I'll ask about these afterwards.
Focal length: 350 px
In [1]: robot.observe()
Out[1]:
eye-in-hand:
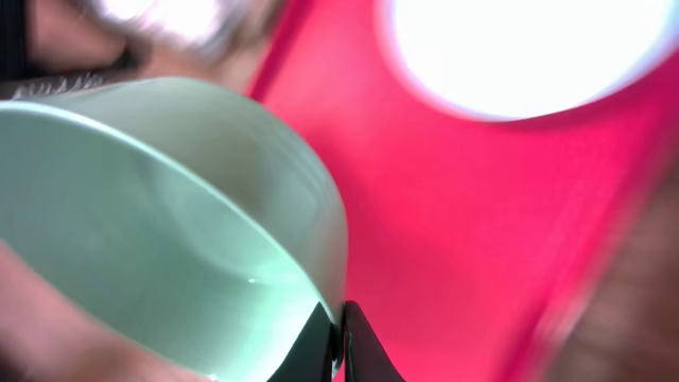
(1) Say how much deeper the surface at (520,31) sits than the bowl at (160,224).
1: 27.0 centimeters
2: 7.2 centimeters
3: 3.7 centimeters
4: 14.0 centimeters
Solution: 2: 7.2 centimeters
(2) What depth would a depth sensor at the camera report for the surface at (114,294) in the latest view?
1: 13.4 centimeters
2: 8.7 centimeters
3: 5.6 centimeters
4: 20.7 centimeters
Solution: 1: 13.4 centimeters
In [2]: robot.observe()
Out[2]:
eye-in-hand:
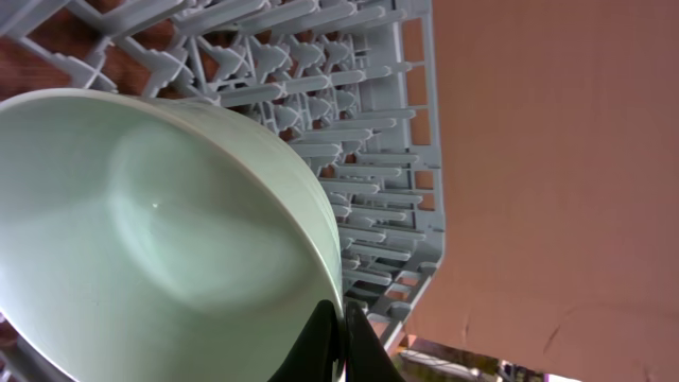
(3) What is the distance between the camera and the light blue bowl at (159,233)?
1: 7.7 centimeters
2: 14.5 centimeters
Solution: 2: 14.5 centimeters
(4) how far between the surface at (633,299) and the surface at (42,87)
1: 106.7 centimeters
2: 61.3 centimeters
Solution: 2: 61.3 centimeters
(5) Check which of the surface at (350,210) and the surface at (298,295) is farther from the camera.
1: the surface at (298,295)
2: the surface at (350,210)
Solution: 2: the surface at (350,210)
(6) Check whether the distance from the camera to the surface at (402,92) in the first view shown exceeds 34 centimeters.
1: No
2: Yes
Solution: 1: No
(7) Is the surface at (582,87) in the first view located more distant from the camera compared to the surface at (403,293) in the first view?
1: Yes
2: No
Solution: 2: No
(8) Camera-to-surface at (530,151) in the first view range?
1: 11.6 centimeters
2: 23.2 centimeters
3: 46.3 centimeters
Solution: 2: 23.2 centimeters
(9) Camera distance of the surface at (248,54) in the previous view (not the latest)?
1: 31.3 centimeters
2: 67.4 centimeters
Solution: 1: 31.3 centimeters
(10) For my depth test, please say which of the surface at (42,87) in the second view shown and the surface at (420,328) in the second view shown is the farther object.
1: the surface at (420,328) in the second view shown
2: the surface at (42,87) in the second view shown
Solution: 1: the surface at (420,328) in the second view shown
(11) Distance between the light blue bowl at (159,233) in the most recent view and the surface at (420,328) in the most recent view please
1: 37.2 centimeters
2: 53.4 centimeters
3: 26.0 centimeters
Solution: 2: 53.4 centimeters
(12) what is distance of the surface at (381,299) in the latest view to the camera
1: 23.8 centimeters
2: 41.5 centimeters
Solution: 2: 41.5 centimeters
